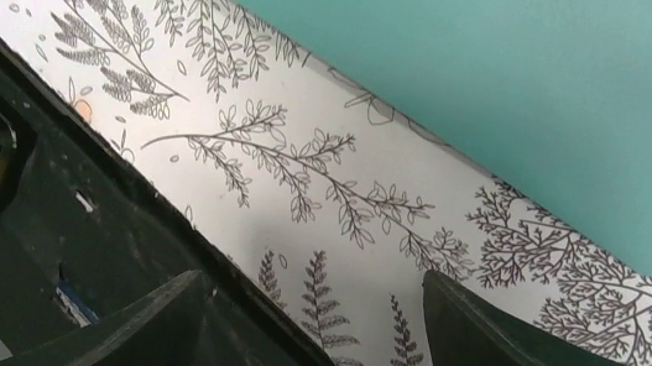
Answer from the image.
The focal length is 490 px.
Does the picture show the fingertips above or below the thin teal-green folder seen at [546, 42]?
Below

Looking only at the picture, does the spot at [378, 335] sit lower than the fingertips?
Yes

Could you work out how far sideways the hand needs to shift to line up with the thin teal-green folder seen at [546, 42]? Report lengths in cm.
Right 6.3 centimeters

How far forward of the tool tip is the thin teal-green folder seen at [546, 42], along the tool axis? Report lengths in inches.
1.5 inches

